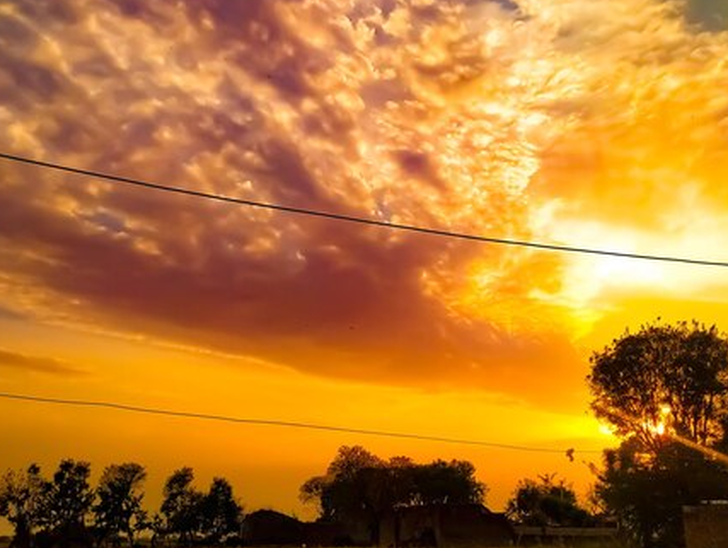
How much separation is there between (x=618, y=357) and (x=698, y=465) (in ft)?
44.9

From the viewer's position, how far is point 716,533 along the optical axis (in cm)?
3696

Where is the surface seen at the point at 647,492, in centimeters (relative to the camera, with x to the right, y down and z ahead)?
(1865, 1440, 4776)

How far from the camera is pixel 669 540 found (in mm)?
46964

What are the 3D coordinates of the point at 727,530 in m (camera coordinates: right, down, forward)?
(18.45, 13.00, 36.68)

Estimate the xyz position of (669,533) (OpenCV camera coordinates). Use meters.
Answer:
(19.96, 16.96, 47.28)

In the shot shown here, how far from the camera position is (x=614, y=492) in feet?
160

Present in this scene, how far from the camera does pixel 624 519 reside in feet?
160

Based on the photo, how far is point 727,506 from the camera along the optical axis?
4245cm

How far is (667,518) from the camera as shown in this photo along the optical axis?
4747cm

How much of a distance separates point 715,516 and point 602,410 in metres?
24.7

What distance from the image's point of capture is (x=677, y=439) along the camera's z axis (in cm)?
5321

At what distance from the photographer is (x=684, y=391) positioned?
2332 inches

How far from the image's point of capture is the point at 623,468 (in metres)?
49.4
